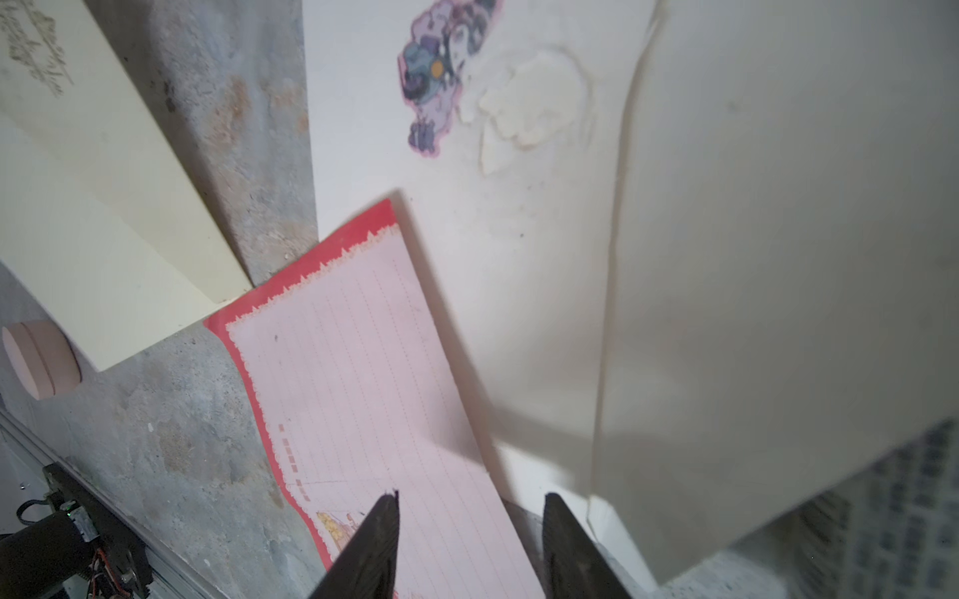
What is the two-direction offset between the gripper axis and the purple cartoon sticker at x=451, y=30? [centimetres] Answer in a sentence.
You point straight at the purple cartoon sticker after moving 0 centimetres to the left and 11 centimetres up.
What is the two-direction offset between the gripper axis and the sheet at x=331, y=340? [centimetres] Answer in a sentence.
You point straight at the sheet at x=331, y=340 after moving 5 centimetres to the left and 2 centimetres up.
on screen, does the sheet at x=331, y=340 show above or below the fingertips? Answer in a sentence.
The sheet at x=331, y=340 appears above the fingertips in the photo.
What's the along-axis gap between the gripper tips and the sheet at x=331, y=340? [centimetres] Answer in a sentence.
The approach-axis offset between the TCP and the sheet at x=331, y=340 is 6 centimetres.
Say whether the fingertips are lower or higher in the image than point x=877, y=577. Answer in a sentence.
In the image, the fingertips appear higher than point x=877, y=577.
